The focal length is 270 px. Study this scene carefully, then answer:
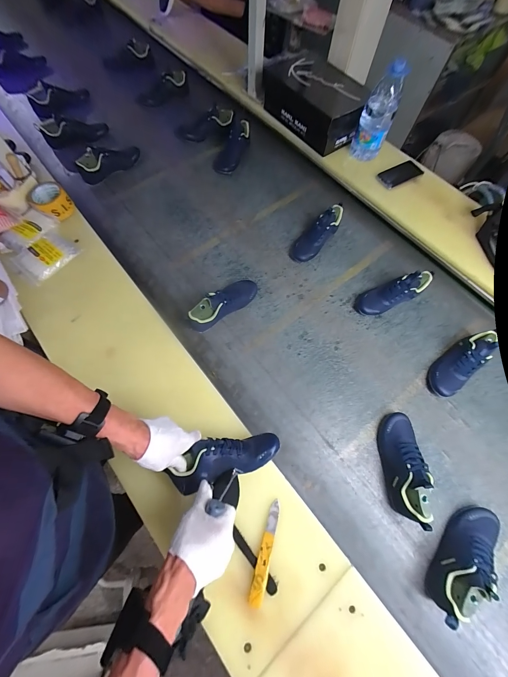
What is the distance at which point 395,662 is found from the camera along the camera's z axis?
47.4 cm

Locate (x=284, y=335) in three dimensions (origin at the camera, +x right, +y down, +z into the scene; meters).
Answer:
(0.086, -0.009, 0.757)

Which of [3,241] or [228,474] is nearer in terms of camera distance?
[228,474]

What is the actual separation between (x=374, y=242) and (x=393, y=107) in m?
0.426

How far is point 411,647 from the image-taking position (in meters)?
0.476

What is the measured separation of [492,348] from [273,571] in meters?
0.714

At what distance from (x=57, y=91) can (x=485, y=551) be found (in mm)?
1991

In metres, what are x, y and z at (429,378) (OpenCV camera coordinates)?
(0.471, 0.107, 0.724)

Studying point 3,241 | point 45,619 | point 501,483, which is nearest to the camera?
point 45,619

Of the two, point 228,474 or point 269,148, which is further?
point 269,148

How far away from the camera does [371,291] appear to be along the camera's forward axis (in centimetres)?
80.4

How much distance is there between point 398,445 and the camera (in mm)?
614

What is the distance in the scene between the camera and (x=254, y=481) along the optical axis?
0.559 metres

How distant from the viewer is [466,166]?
2.000 m

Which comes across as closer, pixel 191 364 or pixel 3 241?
pixel 191 364

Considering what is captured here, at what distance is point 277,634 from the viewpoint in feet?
1.559

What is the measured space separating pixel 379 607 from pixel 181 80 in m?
1.749

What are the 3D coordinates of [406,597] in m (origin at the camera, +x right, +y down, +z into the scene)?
(0.312, 0.533, 0.553)

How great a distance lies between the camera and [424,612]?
546mm

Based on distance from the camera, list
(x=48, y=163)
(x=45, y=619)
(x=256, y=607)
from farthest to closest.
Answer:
(x=48, y=163), (x=256, y=607), (x=45, y=619)

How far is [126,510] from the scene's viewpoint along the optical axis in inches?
25.02

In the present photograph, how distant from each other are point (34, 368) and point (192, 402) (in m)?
0.335

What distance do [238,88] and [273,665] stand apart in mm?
1721
